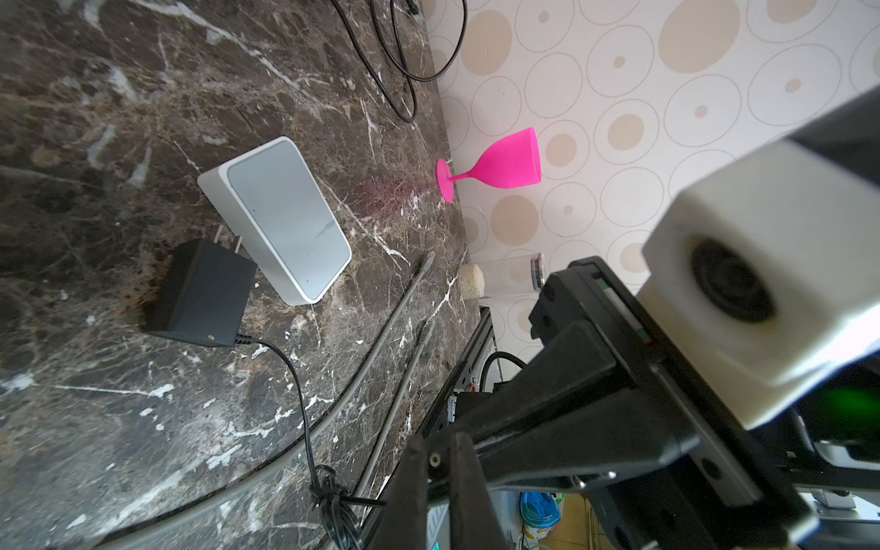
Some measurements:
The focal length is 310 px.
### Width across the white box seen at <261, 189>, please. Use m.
My estimate is 0.069 metres.

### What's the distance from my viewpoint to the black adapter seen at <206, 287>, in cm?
Roughly 16.4 centimetres from the viewpoint.

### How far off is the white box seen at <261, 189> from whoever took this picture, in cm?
About 20.3 centimetres from the camera.

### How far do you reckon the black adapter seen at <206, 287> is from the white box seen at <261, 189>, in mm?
71 millimetres or so.

